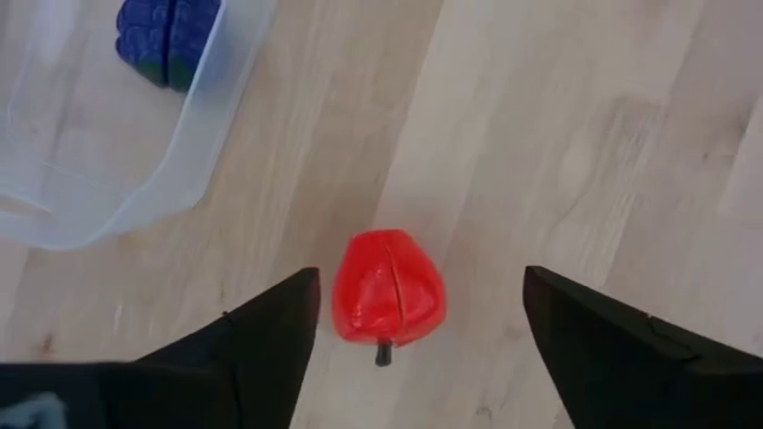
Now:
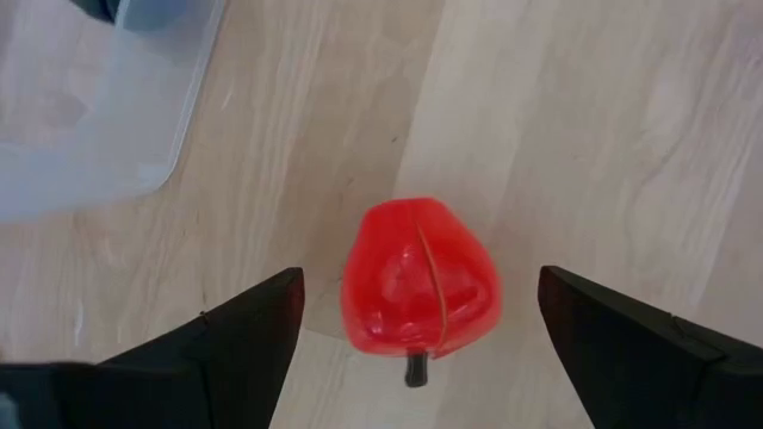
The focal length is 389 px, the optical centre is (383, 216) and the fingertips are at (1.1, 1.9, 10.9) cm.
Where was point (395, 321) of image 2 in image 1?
[369, 318]
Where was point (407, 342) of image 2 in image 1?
[377, 334]
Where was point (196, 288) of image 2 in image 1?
[215, 288]
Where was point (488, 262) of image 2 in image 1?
[436, 278]
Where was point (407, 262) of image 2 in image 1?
[379, 277]
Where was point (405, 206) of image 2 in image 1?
[380, 236]
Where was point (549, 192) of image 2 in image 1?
[489, 223]
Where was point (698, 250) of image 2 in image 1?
[594, 273]
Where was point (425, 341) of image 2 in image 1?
[390, 333]
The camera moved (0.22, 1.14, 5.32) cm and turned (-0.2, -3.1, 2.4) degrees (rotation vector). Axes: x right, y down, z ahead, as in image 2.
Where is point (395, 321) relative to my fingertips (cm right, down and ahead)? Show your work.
Same point in image 1: (369, 318)
Lens distortion: small
Without the rotation = (369, 318) rotated by (0.2, 3.1, -2.4) degrees = (394, 317)
Disparity in y = 317 − 321 = -4 px, too small to triangulate
Depth by eye ≈ 11.7 cm
Right of the camera = (x − centre x) × depth / focal length = (395 − 383) × 11.7 / 389 = 0.4 cm
Down from the camera = (y − centre y) × depth / focal length = (321 − 216) × 11.7 / 389 = 3.2 cm
From the fingertips = (right, down, depth) − fingertips = (0.4, 3.2, 11.7) − (1.1, 1.9, 10.9) = (-0.7, 1.3, 0.8) cm
Between the fingers? maybe
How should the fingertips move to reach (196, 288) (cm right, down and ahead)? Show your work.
Same point in image 1: (215, 288)
Lens distortion: small
Without the rotation = (215, 288) rotated by (0.2, 3.1, -2.4) degrees = (243, 291)
Disparity in x = 243 − 196 = 47 px
Pixels from centre = 243 − 383 = -140 px
Depth = (focal length × move right − pixels from centre × move ahead) / disparity = (389 × 0.22 − (-140) × 5.32) / 47 = (85.58 − (-744.8)) / 47 = 830.38 / 47 = 17.7 cm
Right of the camera = (x − centre x) × depth / focal length = (196 − 383) × 17.7 / 389 = -8.5 cm
Down from the camera = (y − centre y) × depth / focal length = (288 − 216) × 17.7 / 389 = 3.3 cm
From the fingertips = (right, down, depth) − fingertips = (-8.5, 3.3, 17.7) − (1.1, 1.9, 10.9) = (-9.6, 1.4, 6.8) cm
Between the fingers? no
